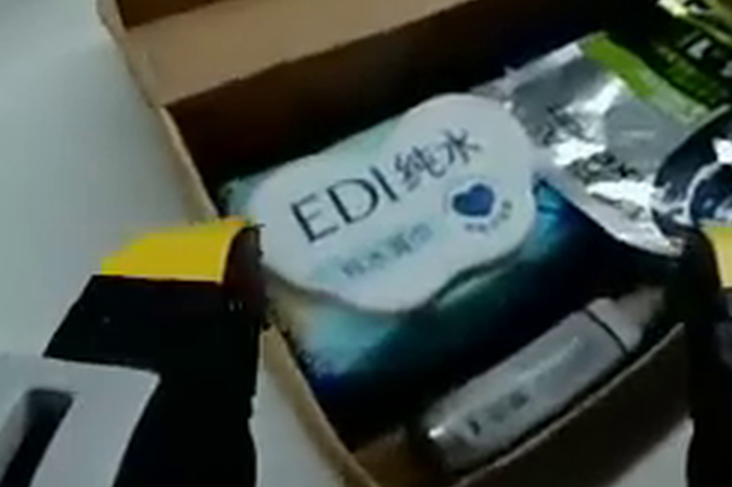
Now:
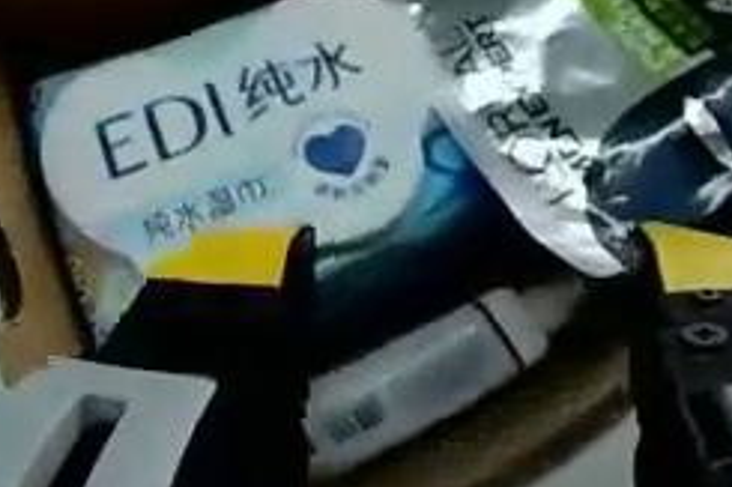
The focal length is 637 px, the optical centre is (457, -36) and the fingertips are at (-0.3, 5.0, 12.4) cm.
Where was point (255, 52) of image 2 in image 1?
[402, 143]
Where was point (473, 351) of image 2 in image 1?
[589, 345]
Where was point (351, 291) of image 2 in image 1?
[491, 302]
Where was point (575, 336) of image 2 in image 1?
[660, 328]
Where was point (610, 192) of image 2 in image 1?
[671, 210]
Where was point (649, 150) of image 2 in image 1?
[693, 178]
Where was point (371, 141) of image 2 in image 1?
[498, 192]
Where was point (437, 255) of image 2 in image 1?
[553, 270]
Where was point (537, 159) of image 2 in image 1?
[615, 194]
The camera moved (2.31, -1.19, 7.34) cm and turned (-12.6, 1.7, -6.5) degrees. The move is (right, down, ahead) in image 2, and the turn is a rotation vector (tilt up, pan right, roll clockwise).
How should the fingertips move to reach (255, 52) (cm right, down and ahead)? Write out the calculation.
Match in image 1: (402, 143)
Lens distortion: small
With the camera's turn undone = (402, 143) rotated by (12.6, -1.7, 6.5) degrees = (374, -9)
Disparity in x = 374 - 255 = 119 px
Pixels from centre = 374 - 457 = -83 px
Depth = (focal length * move right - pixels from centre * move ahead) / disparity = (637 * 2.31 - (-83) * 7.34) / 119 = (1471.47 - (-609.22)) / 119 = 2080.69 / 119 = 17.5 cm
Right of the camera ≈ -5.8 cm
Down from the camera ≈ 2.5 cm
Offset = (right, down, depth) - fingertips = (-5.8, 2.5, 17.5) - (-0.3, 5.0, 12.4) = (-5.5, -2.5, 5.1) cm
Is that point where the fingertips would close? no
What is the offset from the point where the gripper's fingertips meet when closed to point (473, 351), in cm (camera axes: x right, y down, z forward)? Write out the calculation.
Match in image 1: (589, 345)
Lens distortion: too large to triangulate
Depth by eye ≈ 15.5 cm
Right of the camera ≈ 0.5 cm
Down from the camera ≈ 10.9 cm
Offset = (right, down, depth) - fingertips = (0.5, 10.9, 15.5) - (-0.3, 5.0, 12.4) = (0.8, 5.9, 3.1) cm
Is that point where the fingertips would close? no
